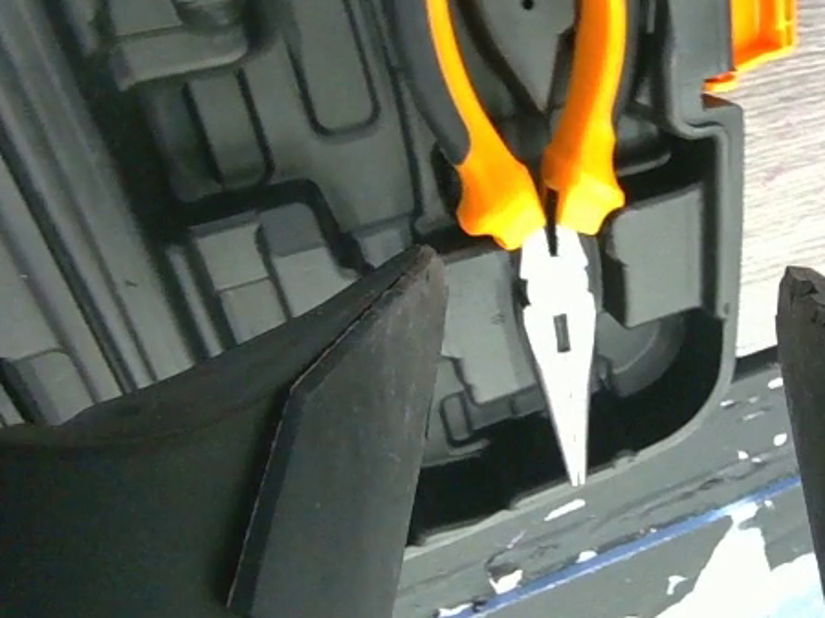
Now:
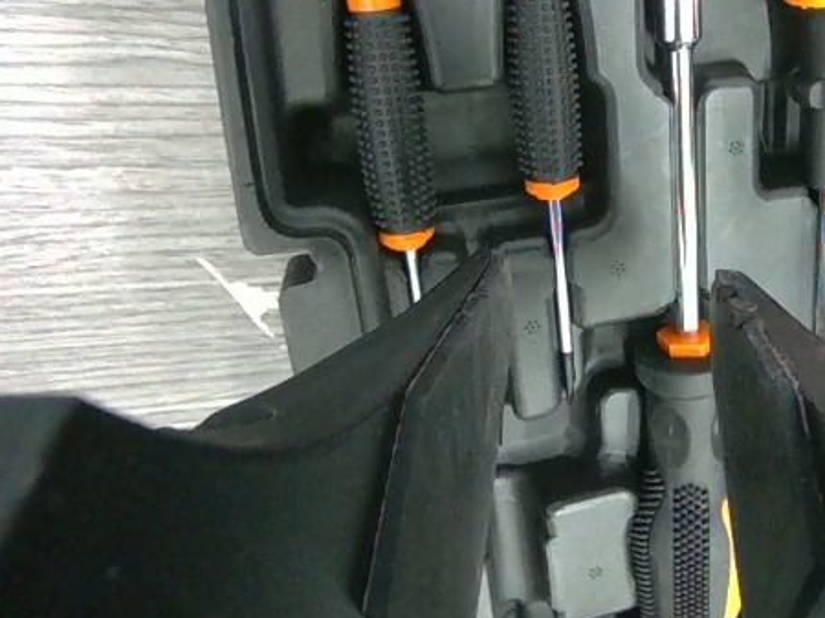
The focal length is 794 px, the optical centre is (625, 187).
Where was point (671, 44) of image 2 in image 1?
out of view
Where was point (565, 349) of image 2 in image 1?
out of view
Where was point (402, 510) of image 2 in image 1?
on the gripper
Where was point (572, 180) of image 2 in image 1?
out of view
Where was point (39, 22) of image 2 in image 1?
out of view
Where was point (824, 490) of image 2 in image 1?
on the gripper
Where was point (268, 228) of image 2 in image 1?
out of view
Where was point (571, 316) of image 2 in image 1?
out of view
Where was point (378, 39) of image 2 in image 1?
out of view
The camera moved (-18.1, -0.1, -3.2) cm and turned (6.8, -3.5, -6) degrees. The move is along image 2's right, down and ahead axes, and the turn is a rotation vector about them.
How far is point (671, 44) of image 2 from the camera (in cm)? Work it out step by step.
Match in image 1: out of view, so can't triangulate
Estimated depth ≈ 16.3 cm
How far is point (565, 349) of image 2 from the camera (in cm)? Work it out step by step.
Match in image 1: out of view, so can't triangulate
Estimated depth ≈ 17.5 cm
